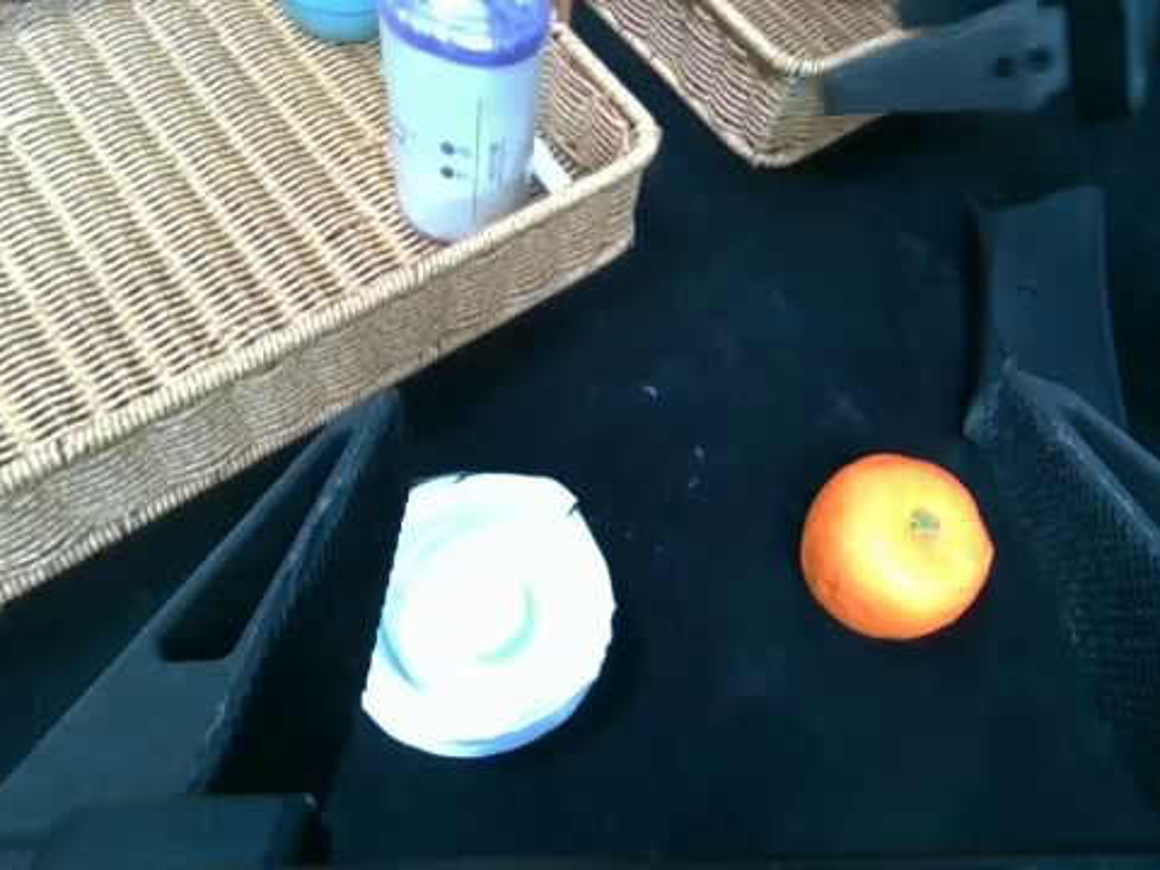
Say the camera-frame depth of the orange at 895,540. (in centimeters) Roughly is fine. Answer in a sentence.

The range from the camera to the orange at 895,540 is 30 cm.

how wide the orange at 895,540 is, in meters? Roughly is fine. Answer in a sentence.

The span of the orange at 895,540 from edge to edge is 0.07 m.

